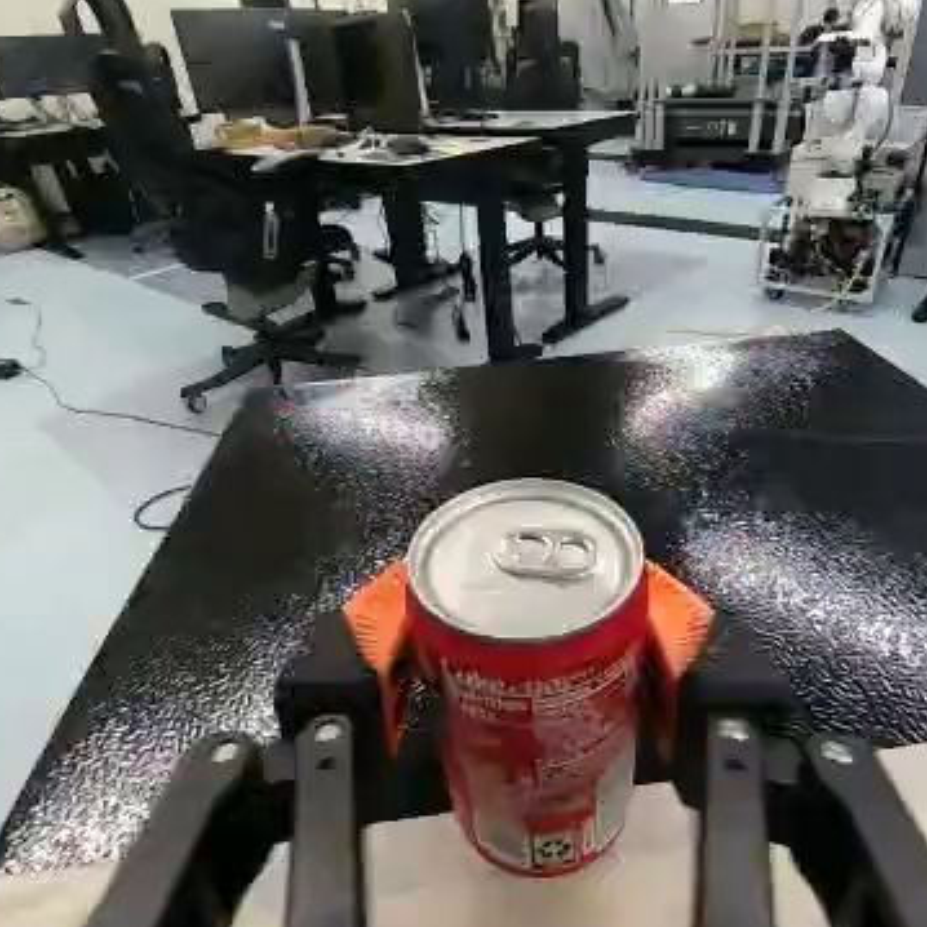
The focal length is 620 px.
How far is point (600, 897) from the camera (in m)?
0.173
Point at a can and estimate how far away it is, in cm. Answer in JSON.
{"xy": [528, 566], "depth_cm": 13.9}
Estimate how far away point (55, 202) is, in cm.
440.2
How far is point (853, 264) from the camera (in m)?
2.581
